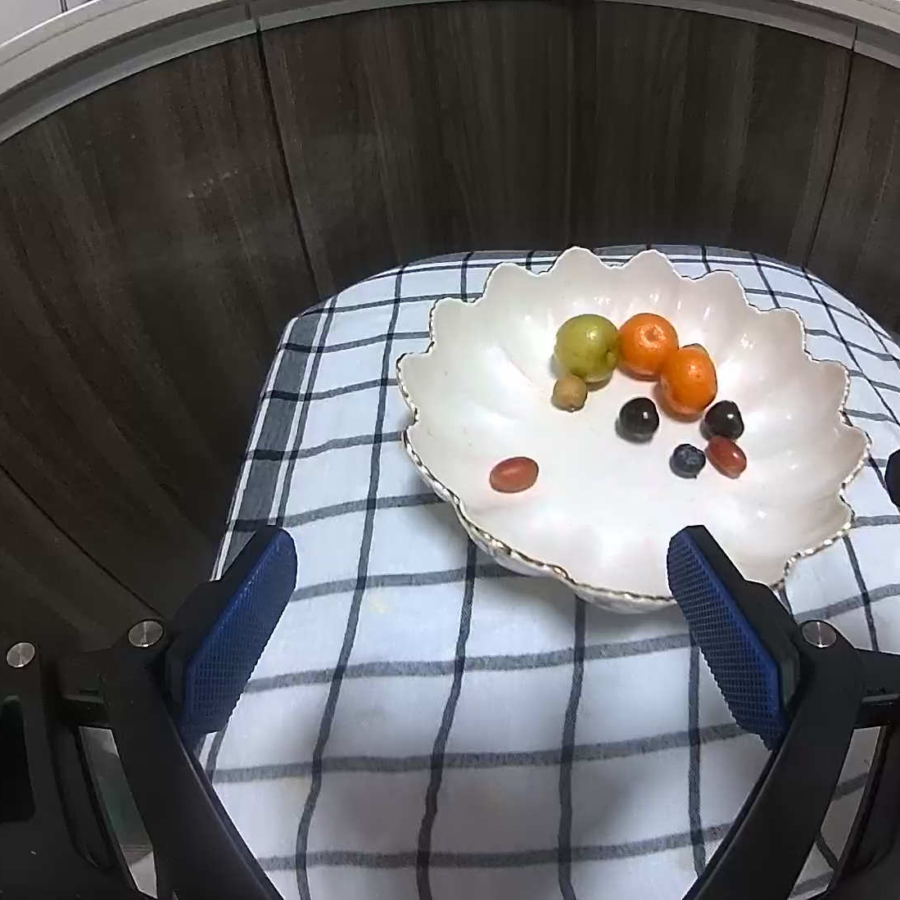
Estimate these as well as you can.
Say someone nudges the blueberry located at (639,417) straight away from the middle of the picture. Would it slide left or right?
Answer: Right.
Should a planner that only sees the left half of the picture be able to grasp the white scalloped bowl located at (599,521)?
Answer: No.
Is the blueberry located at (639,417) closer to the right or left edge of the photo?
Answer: Right.
